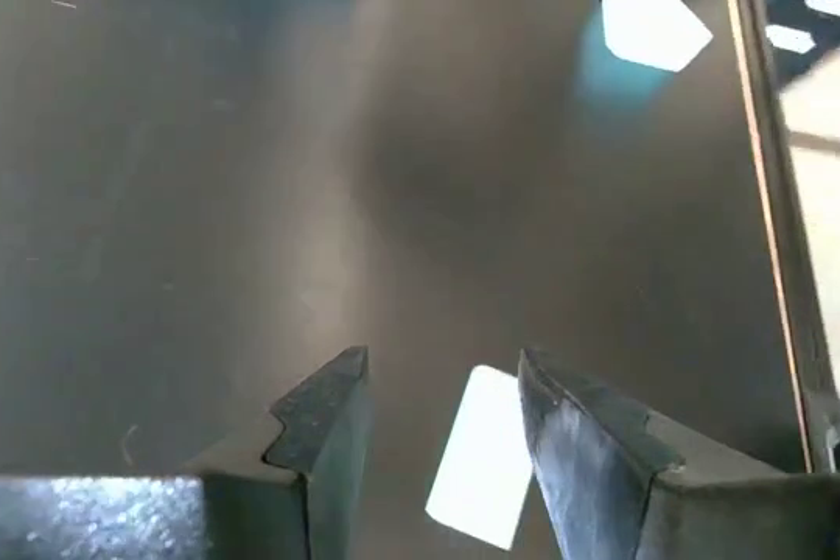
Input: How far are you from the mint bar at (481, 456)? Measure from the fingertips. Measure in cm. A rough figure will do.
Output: ~11 centimetres
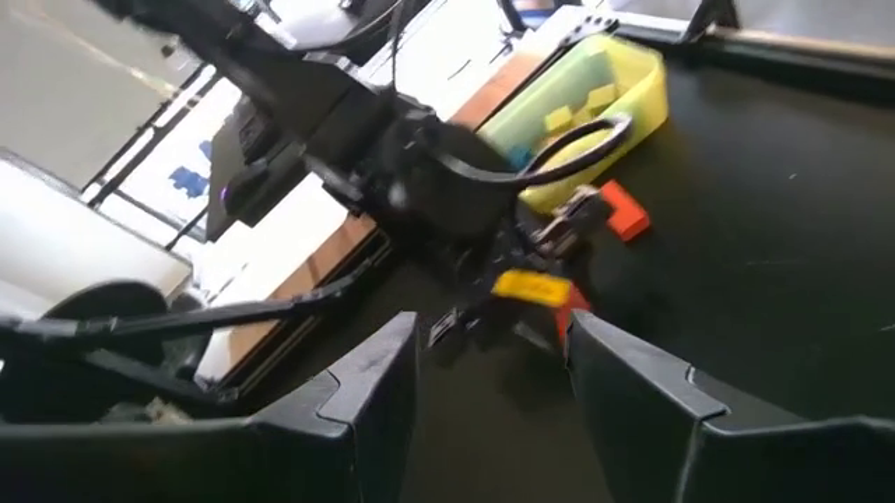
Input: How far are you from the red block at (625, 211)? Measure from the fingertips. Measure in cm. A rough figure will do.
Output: ~35 centimetres
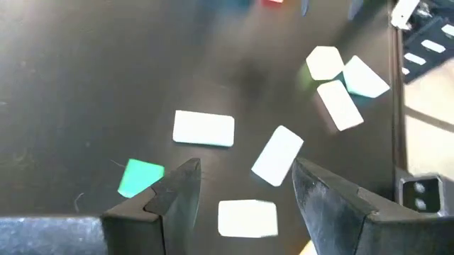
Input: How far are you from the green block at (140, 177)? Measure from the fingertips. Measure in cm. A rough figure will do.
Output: ~12 centimetres
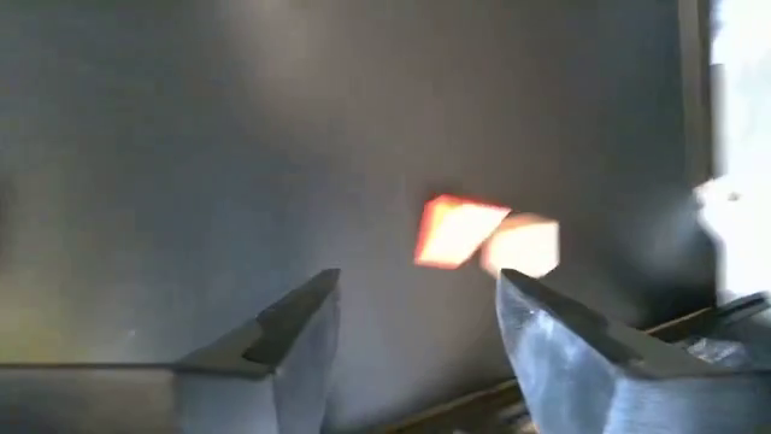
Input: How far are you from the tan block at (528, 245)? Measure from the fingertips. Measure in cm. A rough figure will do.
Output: ~14 centimetres
